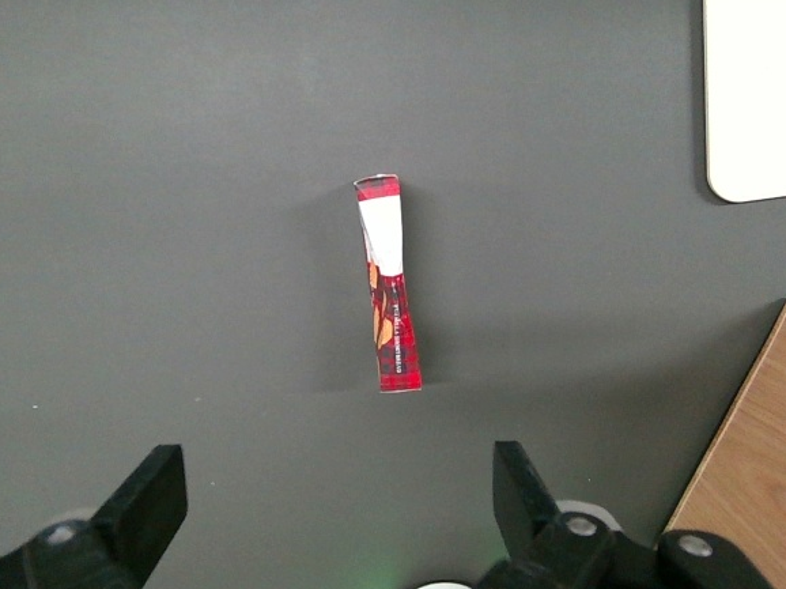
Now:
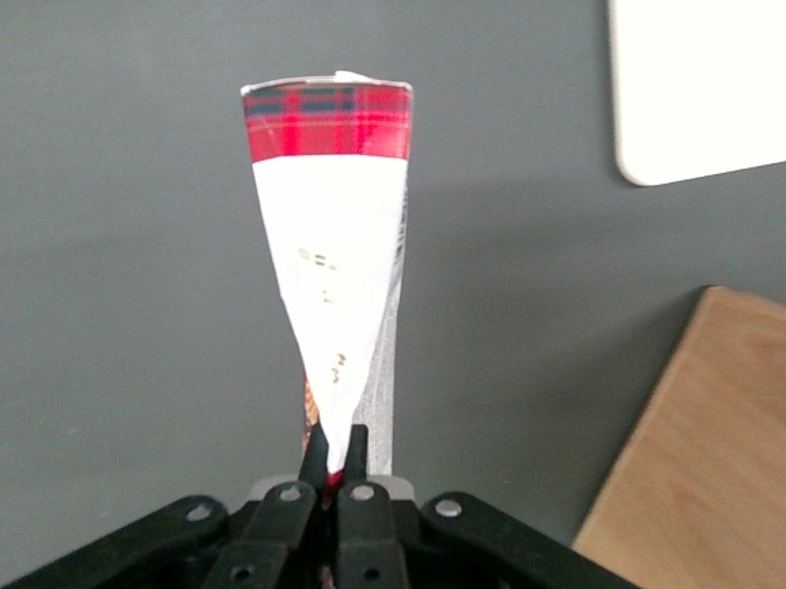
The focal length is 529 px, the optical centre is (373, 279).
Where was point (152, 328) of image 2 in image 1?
[286, 304]
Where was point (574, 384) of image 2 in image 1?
[660, 384]
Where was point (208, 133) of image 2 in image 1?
[358, 138]
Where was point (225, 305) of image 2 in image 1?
[352, 287]
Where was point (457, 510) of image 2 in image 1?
on the gripper
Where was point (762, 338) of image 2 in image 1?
out of view
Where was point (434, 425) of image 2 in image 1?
[527, 414]
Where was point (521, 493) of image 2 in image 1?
[604, 489]
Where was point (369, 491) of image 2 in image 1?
on the gripper
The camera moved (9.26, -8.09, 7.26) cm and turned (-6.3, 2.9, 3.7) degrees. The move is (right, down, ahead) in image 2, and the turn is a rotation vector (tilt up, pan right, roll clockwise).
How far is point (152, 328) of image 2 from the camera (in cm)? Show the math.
Match in image 1: (286, 304)
Lens distortion: small
With the camera's turn undone = (286, 304) rotated by (6.3, -2.9, -3.7) degrees = (258, 252)
Shift in x = 258 − 152 = 106 px
Pixels from centre = 258 − 373 = -115 px
Depth = (focal length × move right − pixels from centre × move ahead) / shift = (529 × 9.26 − (-115) × 7.26) / 106 = (4898.54 − (-834.9)) / 106 = 5733.44 / 106 = 54.1 cm
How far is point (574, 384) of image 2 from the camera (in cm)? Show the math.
Match in image 1: (660, 384)
Lens distortion: small
With the camera's turn undone = (660, 384) rotated by (6.3, -2.9, -3.7) degrees = (627, 306)
Shift in y = 306 − 384 = -78 px
Pixels from centre = 306 − 279 = 27 px
Depth = (focal length × move down − pixels from centre × move ahead) / shift = (529 × (-8.09) − 27 × 7.26) / (-78) = (-4279.61 − 196.02) / (-78) = -4475.63 / (-78) = 57.4 cm
